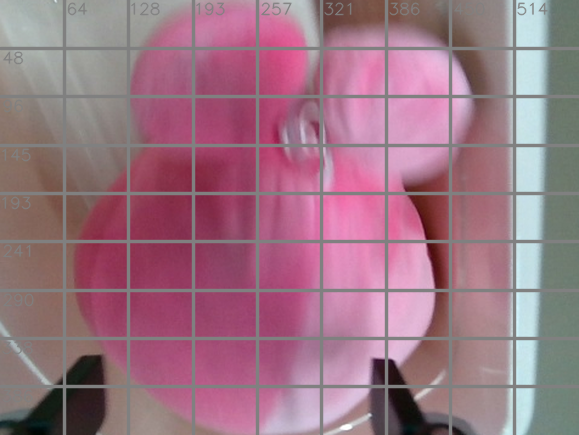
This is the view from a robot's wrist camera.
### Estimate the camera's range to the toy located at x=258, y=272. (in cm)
17.9 cm

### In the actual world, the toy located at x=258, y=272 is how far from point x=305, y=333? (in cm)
3.0 cm

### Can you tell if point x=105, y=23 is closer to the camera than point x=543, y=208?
yes

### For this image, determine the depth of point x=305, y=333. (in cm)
18.3 cm

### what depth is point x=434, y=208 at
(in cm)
24.7 cm

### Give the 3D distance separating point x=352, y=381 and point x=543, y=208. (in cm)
22.9 cm

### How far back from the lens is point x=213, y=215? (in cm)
17.9 cm

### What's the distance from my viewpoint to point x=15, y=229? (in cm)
28.6 cm

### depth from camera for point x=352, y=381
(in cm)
19.5 cm

